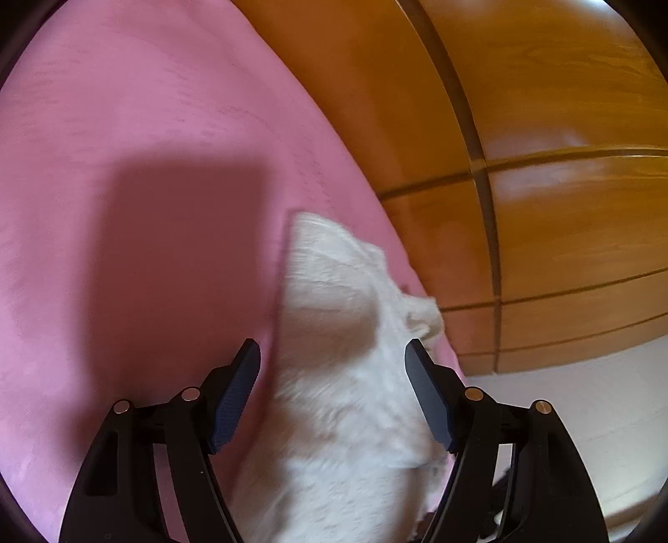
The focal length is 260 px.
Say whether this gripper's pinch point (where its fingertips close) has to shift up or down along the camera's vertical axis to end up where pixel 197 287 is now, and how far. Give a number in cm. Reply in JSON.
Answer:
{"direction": "up", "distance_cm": 3.1}

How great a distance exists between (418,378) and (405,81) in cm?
29.9

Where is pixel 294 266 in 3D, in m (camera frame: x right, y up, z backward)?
(-0.025, 0.008, -0.154)

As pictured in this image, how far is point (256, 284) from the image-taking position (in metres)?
0.13

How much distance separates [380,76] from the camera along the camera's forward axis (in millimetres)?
224

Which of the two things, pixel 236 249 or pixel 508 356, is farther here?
pixel 508 356

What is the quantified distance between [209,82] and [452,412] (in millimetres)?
210

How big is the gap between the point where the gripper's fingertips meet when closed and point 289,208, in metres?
0.10

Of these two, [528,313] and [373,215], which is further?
[528,313]

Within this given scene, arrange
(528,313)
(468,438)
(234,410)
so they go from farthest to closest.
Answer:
(528,313)
(234,410)
(468,438)

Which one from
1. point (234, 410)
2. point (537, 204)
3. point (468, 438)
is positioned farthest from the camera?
point (537, 204)

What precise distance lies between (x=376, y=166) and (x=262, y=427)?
1.107 ft

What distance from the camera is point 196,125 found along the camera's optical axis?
0.345 feet

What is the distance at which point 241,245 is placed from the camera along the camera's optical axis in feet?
0.42

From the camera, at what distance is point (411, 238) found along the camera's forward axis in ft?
1.43

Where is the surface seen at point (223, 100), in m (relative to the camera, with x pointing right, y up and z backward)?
(-0.071, 0.114, -0.123)

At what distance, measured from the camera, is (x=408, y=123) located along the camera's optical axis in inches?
10.55

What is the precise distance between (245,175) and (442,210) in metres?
0.33

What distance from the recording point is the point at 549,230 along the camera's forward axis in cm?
31.8

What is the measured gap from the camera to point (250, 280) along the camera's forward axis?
129 millimetres

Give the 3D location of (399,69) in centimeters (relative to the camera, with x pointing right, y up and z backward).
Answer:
(7.3, 23.7, -21.1)

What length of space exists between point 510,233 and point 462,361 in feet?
2.31

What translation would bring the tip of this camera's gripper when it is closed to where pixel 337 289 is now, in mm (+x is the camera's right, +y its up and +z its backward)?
(2, 28, -34)

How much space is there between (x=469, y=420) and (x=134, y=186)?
15.2cm

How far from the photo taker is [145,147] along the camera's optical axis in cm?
8.0

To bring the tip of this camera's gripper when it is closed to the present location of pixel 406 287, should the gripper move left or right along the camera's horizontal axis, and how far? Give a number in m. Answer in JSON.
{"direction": "right", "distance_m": 0.108}

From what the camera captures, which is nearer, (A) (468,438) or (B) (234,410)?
(A) (468,438)
